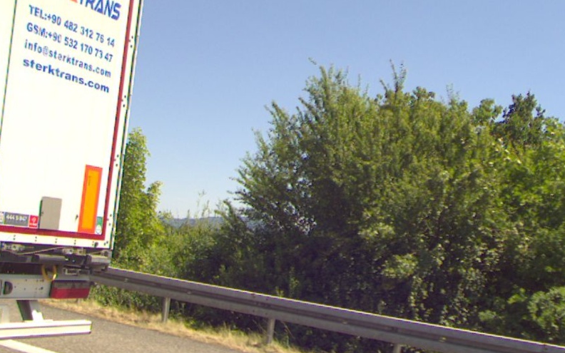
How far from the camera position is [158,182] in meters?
18.8

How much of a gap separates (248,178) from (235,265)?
2.31 m

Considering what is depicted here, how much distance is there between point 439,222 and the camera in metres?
12.6

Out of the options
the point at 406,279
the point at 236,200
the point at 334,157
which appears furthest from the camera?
the point at 236,200

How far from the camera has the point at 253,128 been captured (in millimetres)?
16802

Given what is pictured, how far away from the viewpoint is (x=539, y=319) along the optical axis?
34.9 ft

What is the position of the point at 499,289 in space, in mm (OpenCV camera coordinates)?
(4035, 2026, 12940)

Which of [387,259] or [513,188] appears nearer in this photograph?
[387,259]

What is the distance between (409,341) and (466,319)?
3.36 metres

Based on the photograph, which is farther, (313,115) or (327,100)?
(313,115)

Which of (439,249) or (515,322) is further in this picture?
(439,249)

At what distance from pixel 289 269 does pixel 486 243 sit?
3.76 metres

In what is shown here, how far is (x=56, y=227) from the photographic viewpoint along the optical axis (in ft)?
15.4

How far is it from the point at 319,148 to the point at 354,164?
100 cm

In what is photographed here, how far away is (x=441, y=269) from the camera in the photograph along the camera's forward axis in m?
11.8

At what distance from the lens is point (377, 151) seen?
13.2 m

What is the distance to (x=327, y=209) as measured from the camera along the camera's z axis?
1428 cm

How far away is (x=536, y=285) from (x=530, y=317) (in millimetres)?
1172

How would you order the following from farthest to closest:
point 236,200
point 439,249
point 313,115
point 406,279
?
point 236,200 > point 313,115 > point 439,249 > point 406,279

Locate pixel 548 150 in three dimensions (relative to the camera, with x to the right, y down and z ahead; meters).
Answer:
(5.07, -0.47, 13.45)

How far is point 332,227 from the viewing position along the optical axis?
13.0 m

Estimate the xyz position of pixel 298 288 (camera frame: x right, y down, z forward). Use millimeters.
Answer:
(303, 2004, 12902)

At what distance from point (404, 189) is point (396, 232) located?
1.12 m
